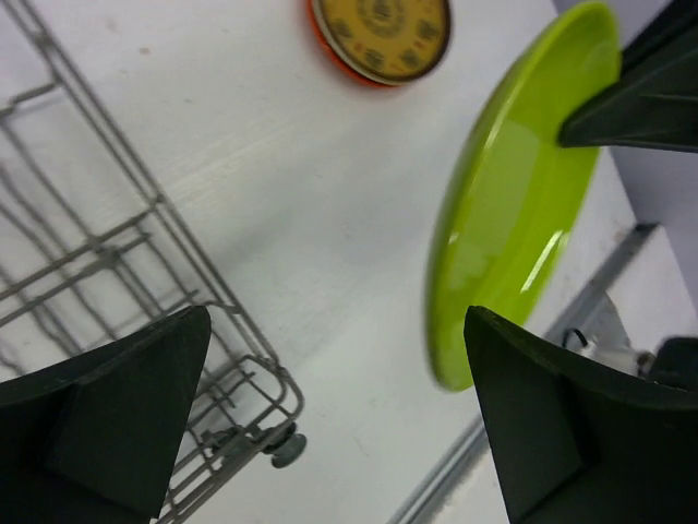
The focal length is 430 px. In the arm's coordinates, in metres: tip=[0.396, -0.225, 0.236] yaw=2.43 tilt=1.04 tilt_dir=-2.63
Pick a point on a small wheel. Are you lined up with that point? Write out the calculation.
Small wheel: at (286, 449)
Where the gripper would land, going straight down: (204, 303)
Gap right in the picture ≈ 0.038 m
Gap up in the picture ≈ -0.099 m
Picture right, in the arm's axes = (cos(yaw), sin(yaw)) = (cos(2.43), sin(2.43)) = (-0.757, 0.653)
Picture up, in the arm's axes = (-sin(yaw), cos(yaw)) = (-0.653, -0.757)
Move = gap right · picture right + gap up · picture up = 0.038 · (-0.757, 0.653) + (-0.099) · (-0.653, -0.757) = (0.036, 0.100) m
Target = tip + move = (0.396, -0.225) + (0.036, 0.100) = (0.432, -0.125) m
Distance to move = √(0.036² + 0.100²) = 0.106 m
Lined up (within 0.02 m)? 0.106 ≥ 0.02, so no
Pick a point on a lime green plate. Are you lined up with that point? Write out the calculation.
Lime green plate: at (513, 207)
Where the gripper would land, going straight down: (204, 303)
Gap right in the picture ≈ 0.096 m
Gap up in the picture ≈ 0.046 m
Picture right, in the arm's axes = (cos(yaw), sin(yaw)) = (cos(2.43), sin(2.43)) = (-0.757, 0.653)
Picture up, in the arm's axes = (-sin(yaw), cos(yaw)) = (-0.653, -0.757)
Move = gap right · picture right + gap up · picture up = 0.096 · (-0.757, 0.653) + 0.046 · (-0.653, -0.757) = (-0.103, 0.028) m
Target = tip + move = (0.396, -0.225) + (-0.103, 0.028) = (0.293, -0.197) m
Distance to move = √((-0.103)² + 0.028²) = 0.107 m
Lined up (within 0.02 m)? 0.107 ≥ 0.02, so no
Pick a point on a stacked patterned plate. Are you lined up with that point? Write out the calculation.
Stacked patterned plate: at (380, 33)
Where the gripper would land, going straight down: (204, 303)
Gap right in the picture ≈ 0.152 m
Gap up in the picture ≈ 0.258 m
Picture right, in the arm's axes = (cos(yaw), sin(yaw)) = (cos(2.43), sin(2.43)) = (-0.757, 0.653)
Picture up, in the arm's axes = (-sin(yaw), cos(yaw)) = (-0.653, -0.757)
Move = gap right · picture right + gap up · picture up = 0.152 · (-0.757, 0.653) + 0.258 · (-0.653, -0.757) = (-0.284, -0.096) m
Target = tip + move = (0.396, -0.225) + (-0.284, -0.096) = (0.112, -0.321) m
Distance to move = √((-0.284)² + (-0.096)²) = 0.300 m
Lined up (within 0.02 m)? 0.300 ≥ 0.02, so no
